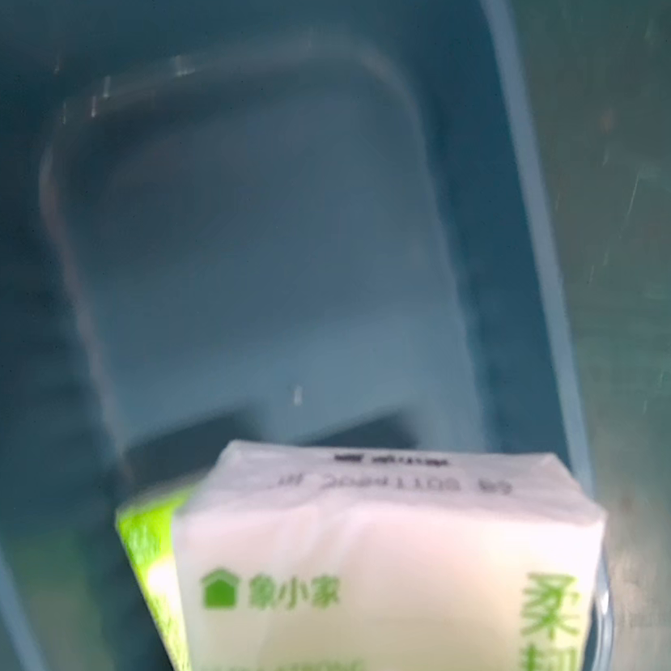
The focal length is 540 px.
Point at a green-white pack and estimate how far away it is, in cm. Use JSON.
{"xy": [388, 579], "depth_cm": 6.3}
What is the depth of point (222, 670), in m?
0.064
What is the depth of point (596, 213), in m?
0.207
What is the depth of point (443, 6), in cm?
14.6
